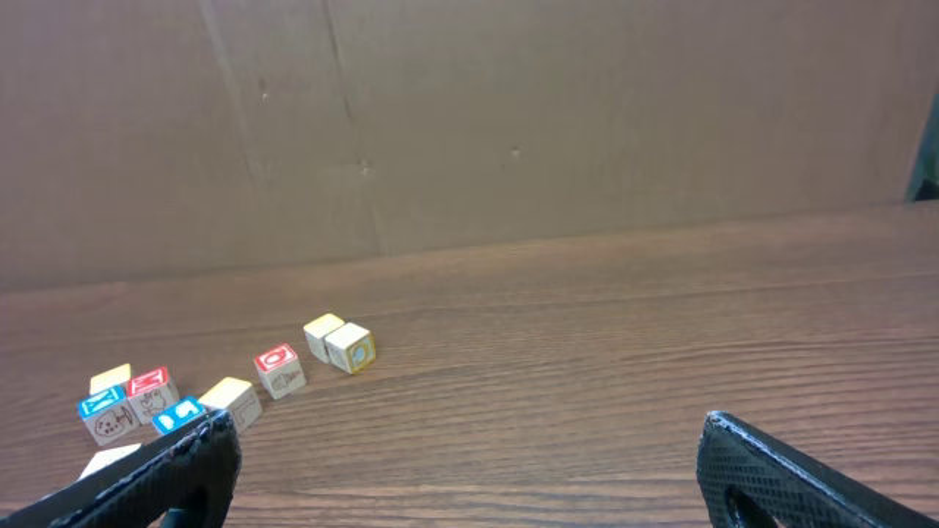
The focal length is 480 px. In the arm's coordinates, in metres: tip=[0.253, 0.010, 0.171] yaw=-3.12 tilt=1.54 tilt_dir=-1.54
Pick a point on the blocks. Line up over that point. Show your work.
Blocks: at (276, 371)
Where the gripper would land: below the image
Error right in the image: about -0.183 m
Error up in the image: about 0.243 m
Image right, in the arm's axes = (cos(yaw), sin(yaw)) = (cos(-3.12), sin(-3.12)) = (-1.000, -0.022)
Image up, in the arm's axes = (-sin(yaw), cos(yaw)) = (0.022, -1.000)
Move = error right * image right + error up * image up = -0.183 * (-1.000, -0.022) + 0.243 * (0.022, -1.000) = (0.188, -0.239) m
Target = tip + move = (0.253, 0.010) + (0.188, -0.239) = (0.441, -0.229) m
Length of the move = sqrt(0.188^2 + (-0.239)^2) = 0.304 m
Lined up before the move (within 0.02 m)? 0.304 >= 0.02, so no
